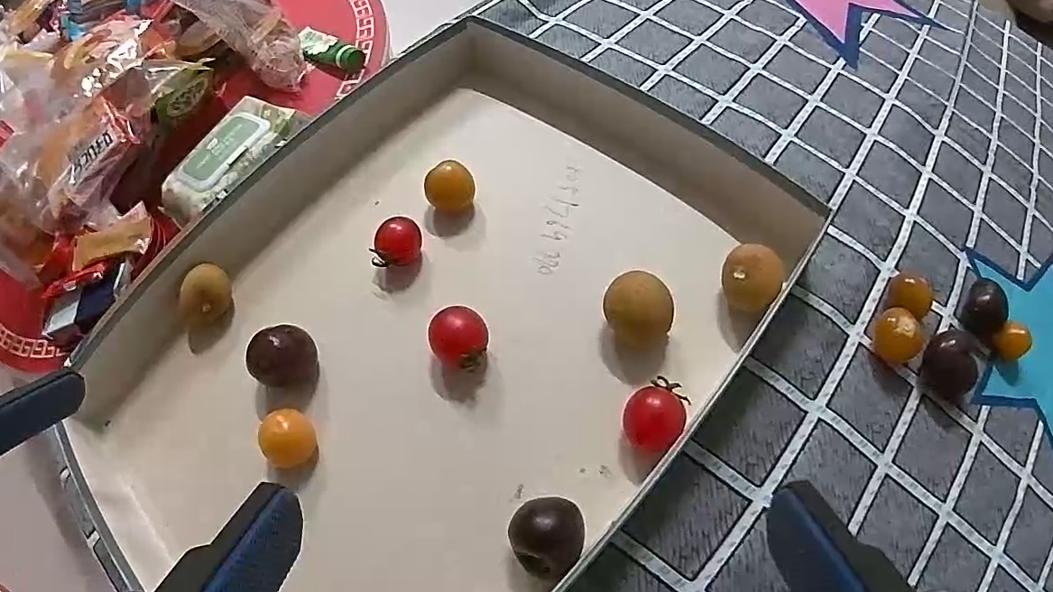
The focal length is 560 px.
Question: If the dark round fruit near <282, 355> got shoved toward the red tomato near <457, 335>, would it move to the right from the camera's view?
Answer: yes

Question: Sweeping your eyes left to right across the picture, which one do you see second, the red tomato near <457, 335> or the dark round fruit near <282, 355>?
Answer: the red tomato

